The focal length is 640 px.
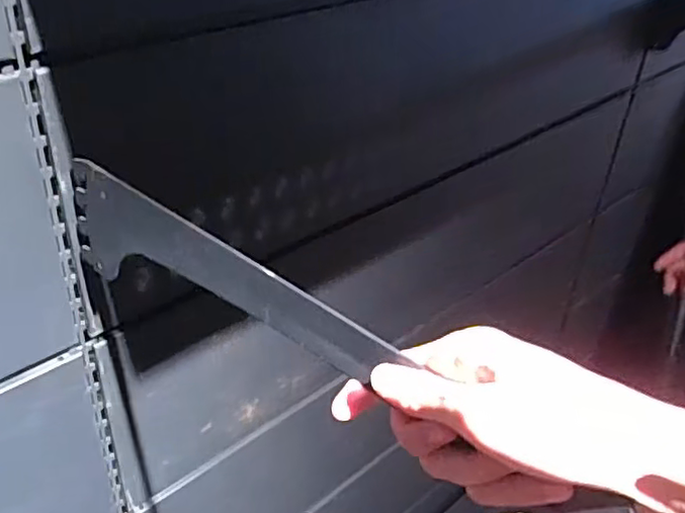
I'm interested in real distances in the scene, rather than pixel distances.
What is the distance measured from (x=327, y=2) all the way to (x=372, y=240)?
23.50 inches

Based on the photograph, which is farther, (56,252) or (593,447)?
(56,252)

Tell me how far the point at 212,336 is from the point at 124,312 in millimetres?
138

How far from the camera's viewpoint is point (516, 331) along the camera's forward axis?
155.2cm

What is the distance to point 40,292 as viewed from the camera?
524 mm

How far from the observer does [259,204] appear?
0.70m

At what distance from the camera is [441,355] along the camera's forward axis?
0.32 metres

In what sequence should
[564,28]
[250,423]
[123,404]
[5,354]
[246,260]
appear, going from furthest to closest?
[564,28], [250,423], [123,404], [5,354], [246,260]

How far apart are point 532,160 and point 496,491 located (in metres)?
1.10

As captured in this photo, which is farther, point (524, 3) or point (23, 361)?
point (524, 3)

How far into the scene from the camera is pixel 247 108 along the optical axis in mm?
664

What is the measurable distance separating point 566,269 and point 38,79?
1.28 metres

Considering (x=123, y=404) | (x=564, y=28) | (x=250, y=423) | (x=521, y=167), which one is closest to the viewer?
(x=123, y=404)

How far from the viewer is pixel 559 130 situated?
1336 millimetres

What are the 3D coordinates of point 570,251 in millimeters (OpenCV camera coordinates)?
(471, 3, 1521)

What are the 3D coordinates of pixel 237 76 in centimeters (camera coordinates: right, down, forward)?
(-10.7, -17.1, 64.9)

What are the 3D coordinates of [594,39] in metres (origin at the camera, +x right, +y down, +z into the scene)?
(0.395, -0.341, 1.229)

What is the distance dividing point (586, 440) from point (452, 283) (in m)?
1.09

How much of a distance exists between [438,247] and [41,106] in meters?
0.94

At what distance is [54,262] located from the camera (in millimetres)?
526

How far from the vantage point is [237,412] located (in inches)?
31.09

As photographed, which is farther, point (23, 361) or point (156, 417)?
point (156, 417)

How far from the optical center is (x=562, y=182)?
1391 mm
